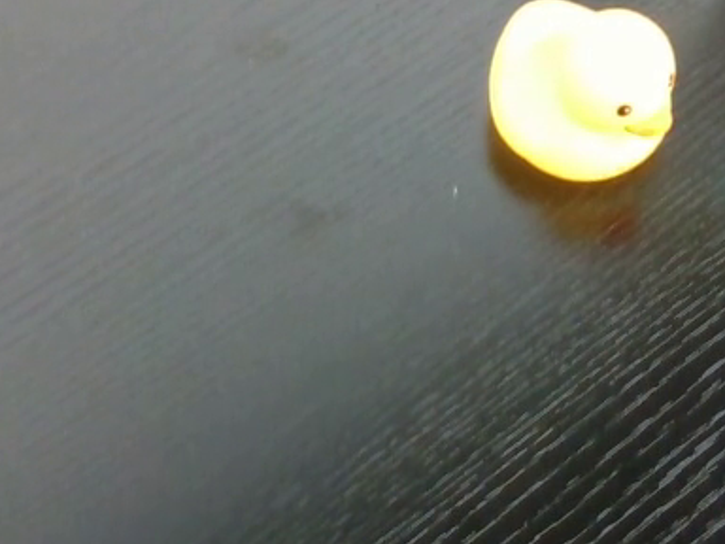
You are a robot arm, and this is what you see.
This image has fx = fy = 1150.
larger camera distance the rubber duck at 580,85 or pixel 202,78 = pixel 202,78
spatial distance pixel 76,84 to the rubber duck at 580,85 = 14.9 cm
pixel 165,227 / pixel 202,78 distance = 5.1 cm
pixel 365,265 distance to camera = 30.9 cm
